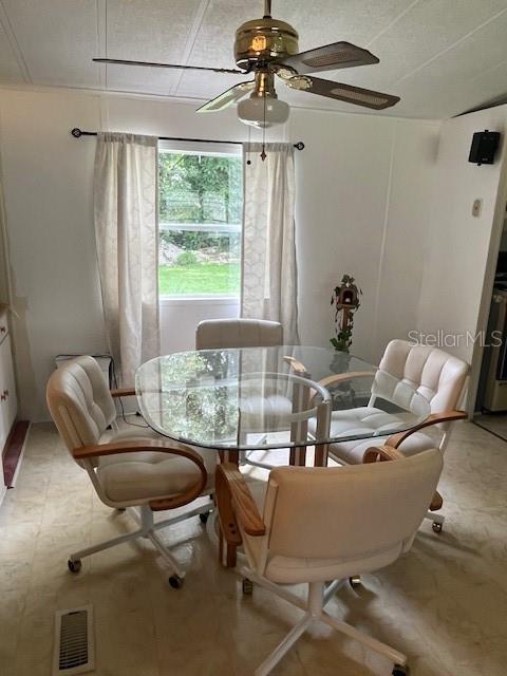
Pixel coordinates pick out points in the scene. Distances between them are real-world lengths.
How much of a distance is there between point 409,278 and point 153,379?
2639 millimetres

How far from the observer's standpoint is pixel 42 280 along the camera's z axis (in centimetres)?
345

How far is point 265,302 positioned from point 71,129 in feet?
5.97

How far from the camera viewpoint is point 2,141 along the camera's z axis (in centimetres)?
318

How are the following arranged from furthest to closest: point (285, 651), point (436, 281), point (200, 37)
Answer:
point (436, 281) → point (200, 37) → point (285, 651)

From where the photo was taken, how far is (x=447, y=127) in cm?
390

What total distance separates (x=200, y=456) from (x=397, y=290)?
2.84 m

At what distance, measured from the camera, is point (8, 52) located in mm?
2609

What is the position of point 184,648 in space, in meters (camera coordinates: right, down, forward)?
(-0.25, 1.12, 1.76)

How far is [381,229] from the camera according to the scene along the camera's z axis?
160 inches

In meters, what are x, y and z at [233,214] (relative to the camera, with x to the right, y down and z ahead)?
(-0.15, -0.96, 3.80)

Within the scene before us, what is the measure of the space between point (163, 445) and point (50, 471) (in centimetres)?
133

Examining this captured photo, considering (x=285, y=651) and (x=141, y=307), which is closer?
(x=285, y=651)

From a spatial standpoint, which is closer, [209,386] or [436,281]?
[209,386]

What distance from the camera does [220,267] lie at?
12.8 ft

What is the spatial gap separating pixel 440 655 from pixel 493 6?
276 centimetres

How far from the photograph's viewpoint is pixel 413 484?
134 centimetres

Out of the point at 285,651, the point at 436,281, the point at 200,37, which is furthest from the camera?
the point at 436,281

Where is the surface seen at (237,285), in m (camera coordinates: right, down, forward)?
(-0.13, -0.42, 3.93)

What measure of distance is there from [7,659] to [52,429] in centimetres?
199

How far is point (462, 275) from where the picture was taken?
380 centimetres

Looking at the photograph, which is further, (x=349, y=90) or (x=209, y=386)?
(x=209, y=386)

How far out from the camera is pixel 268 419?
2203 mm
